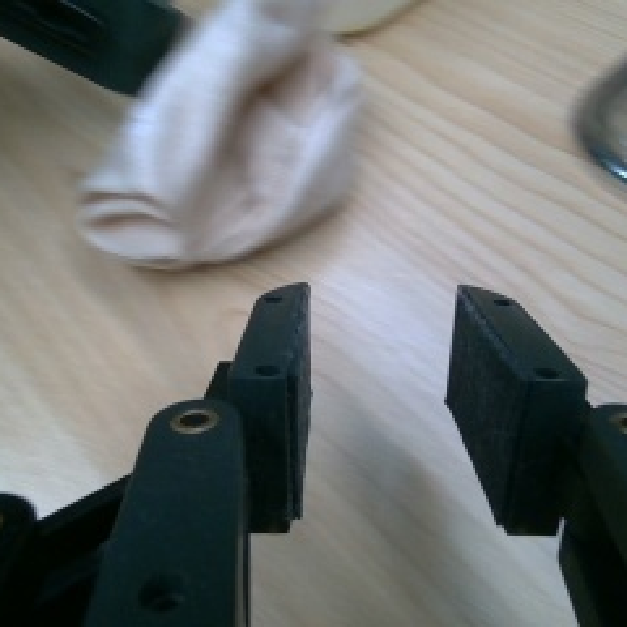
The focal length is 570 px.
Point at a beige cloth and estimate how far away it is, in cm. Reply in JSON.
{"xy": [228, 165], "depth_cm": 15.2}
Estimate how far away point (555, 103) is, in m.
0.187
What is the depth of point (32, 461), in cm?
12.9
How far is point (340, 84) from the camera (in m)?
0.162
